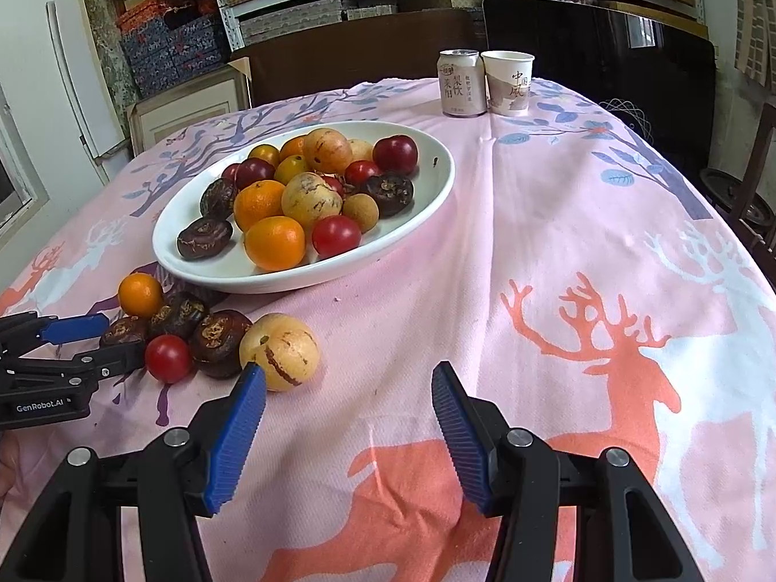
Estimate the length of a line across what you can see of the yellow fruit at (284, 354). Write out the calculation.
Real size ≈ 3.9 cm
Edge pixels: (252, 325), (310, 378)
Size in the image = √((310 - 252)² + (378 - 325)²) = 79 px
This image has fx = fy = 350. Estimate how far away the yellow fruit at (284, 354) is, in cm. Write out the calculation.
Depth = focal length · real size / size in the image = 350 · 3.9 / 79 = 17.3 cm
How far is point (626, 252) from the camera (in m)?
0.186
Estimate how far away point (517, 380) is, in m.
0.150
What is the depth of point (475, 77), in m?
0.385
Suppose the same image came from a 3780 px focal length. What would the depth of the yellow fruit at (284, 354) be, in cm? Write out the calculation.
Depth = focal length · real size / size in the image = 3780 · 3.9 / 79 = 186.6 cm
